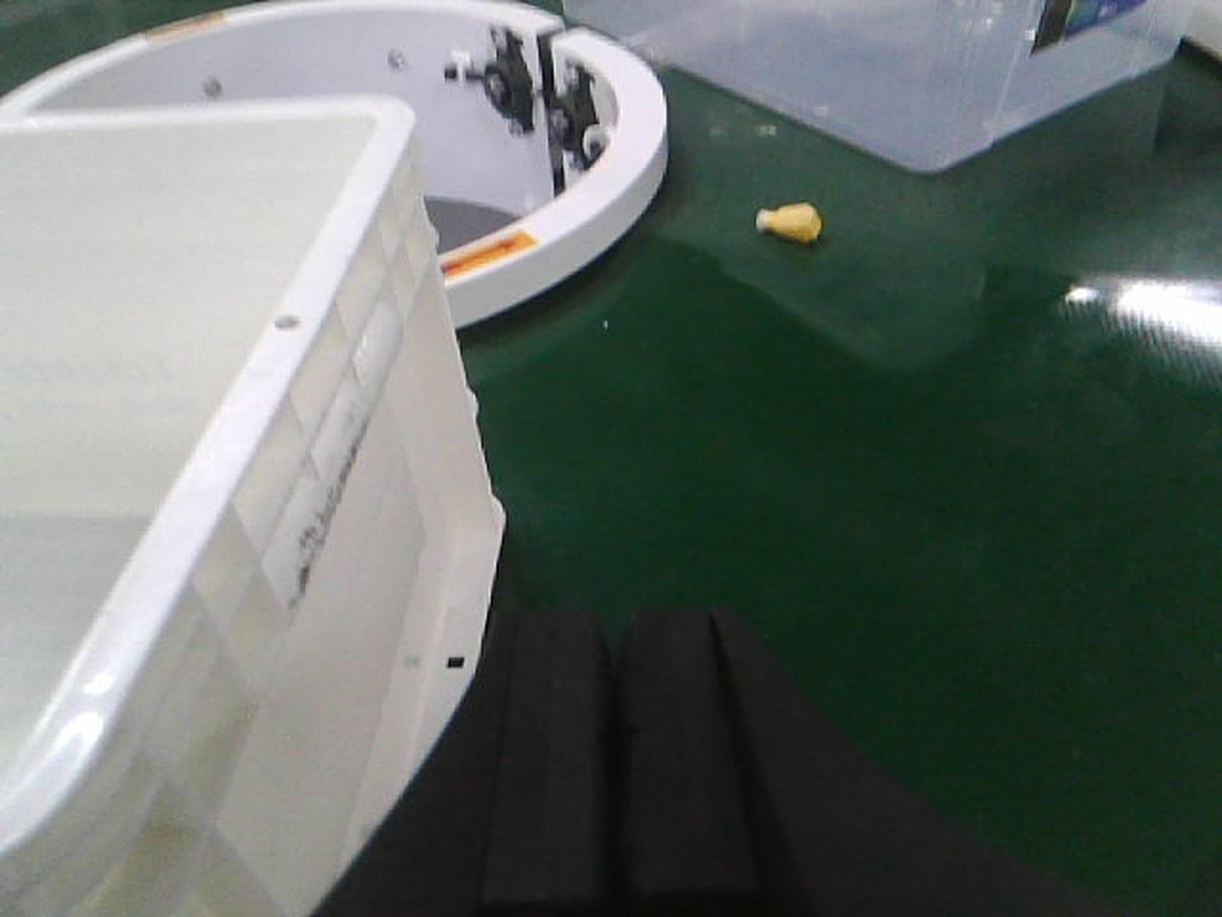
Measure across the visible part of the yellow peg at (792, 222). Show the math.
True span ~ 4.5 cm
Edge pixels: (757, 222), (821, 222)
Apparent span = 821 - 757 = 64 px
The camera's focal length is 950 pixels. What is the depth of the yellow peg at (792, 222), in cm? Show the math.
Depth = focal length * true span / apparent span = 950 * 4.5 / 64 = 66.8 cm
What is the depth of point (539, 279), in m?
0.63
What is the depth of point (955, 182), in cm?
70.4
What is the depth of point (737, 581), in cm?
44.4
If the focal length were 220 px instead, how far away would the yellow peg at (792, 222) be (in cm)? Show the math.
Depth = focal length * true span / apparent span = 220 * 4.5 / 64 = 15.5 cm
